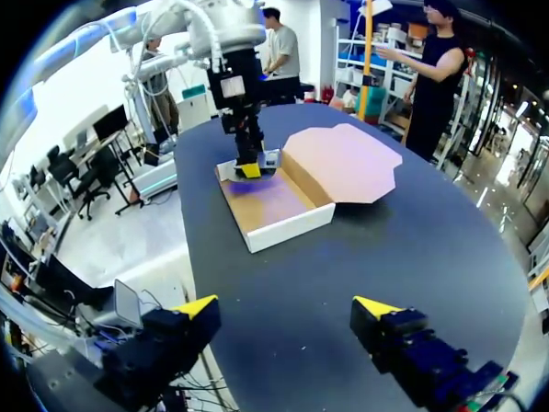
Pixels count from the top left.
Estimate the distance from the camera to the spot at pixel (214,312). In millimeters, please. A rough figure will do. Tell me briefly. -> I'd say 92 mm.
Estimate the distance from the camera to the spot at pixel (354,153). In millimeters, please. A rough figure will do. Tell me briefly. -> I'd say 350 mm.
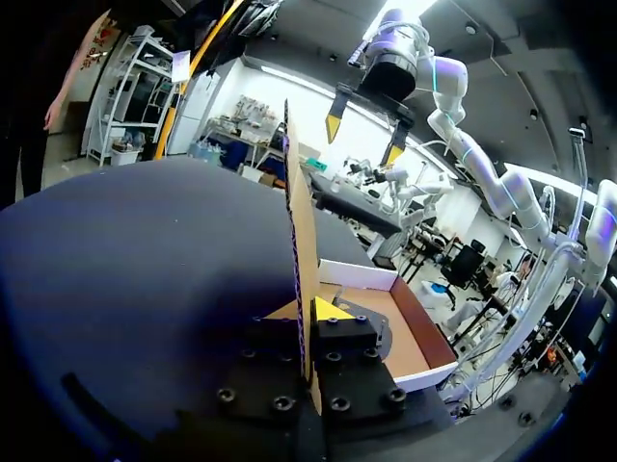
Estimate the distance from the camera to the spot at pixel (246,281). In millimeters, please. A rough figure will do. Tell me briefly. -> I'd say 234 mm.
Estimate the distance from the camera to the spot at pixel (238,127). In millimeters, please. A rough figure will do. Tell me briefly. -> I'd say 4183 mm.
